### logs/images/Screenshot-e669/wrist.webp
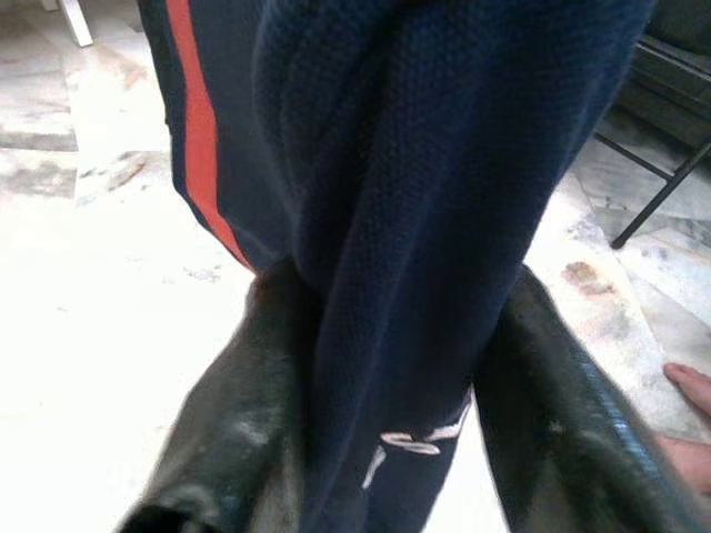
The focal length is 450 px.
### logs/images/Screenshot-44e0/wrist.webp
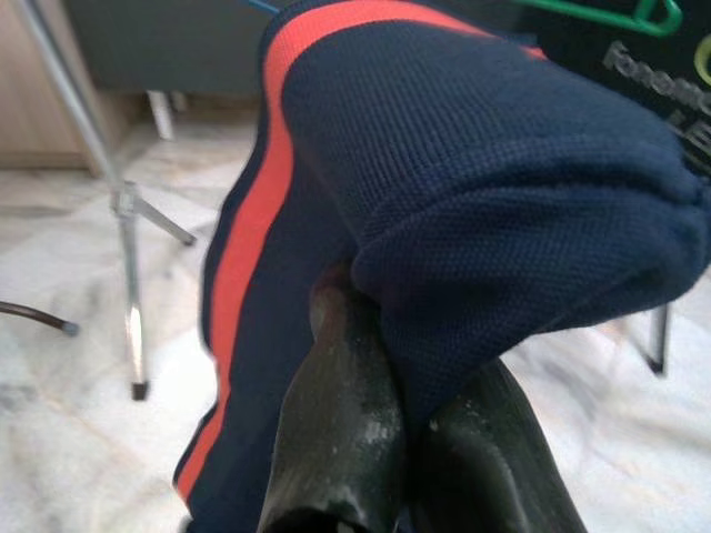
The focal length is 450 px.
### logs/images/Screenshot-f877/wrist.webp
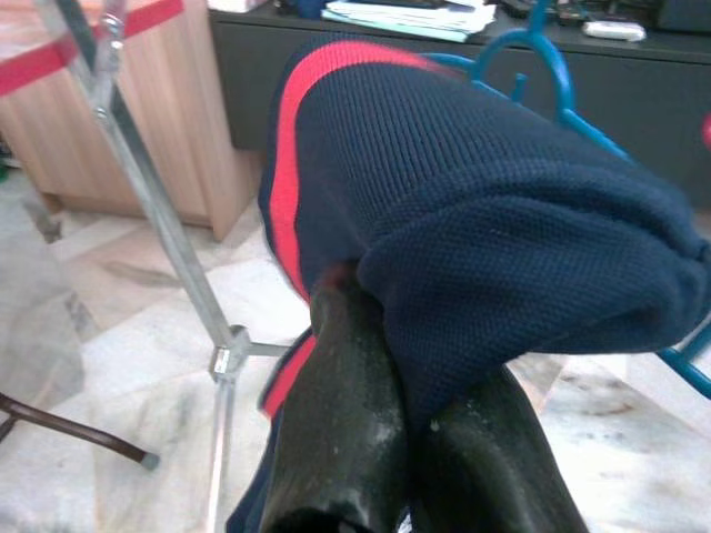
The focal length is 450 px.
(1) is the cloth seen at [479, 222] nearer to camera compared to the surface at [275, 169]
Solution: yes
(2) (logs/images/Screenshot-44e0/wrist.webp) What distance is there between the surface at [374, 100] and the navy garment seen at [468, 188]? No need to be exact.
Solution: 25 mm
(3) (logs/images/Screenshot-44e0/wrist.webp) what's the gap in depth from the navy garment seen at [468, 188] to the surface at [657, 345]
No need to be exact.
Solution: Approximately 952 mm.
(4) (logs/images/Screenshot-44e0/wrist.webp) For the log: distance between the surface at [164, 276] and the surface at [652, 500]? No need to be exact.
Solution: About 1104 mm.
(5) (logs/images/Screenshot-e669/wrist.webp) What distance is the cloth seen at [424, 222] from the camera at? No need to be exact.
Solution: Depth: 59 mm.
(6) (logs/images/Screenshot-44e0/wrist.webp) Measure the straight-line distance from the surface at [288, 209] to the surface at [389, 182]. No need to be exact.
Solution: Somewhere around 72 mm.
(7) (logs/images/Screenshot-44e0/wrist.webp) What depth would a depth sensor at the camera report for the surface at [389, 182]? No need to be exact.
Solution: Close to 62 mm.
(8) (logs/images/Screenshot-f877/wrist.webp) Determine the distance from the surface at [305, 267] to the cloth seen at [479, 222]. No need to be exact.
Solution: Roughly 92 mm.
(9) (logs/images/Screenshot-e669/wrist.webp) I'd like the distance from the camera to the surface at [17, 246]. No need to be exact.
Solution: It's roughly 901 mm from the lens.
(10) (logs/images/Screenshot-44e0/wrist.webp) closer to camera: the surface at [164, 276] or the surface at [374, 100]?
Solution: It looks like the surface at [374, 100] is nearer.
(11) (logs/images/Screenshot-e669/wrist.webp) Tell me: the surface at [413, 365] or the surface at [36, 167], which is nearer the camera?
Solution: The closer one is the surface at [413, 365].
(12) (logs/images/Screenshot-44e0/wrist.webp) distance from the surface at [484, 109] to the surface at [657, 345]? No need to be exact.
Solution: I get 1170 mm.
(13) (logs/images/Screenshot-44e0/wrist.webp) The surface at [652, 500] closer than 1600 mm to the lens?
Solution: yes
